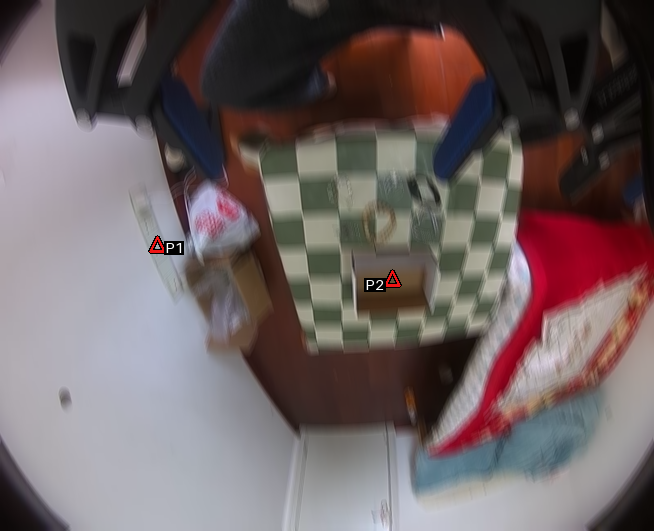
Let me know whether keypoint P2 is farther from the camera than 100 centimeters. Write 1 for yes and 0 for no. 0
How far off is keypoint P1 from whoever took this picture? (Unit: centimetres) 76.9
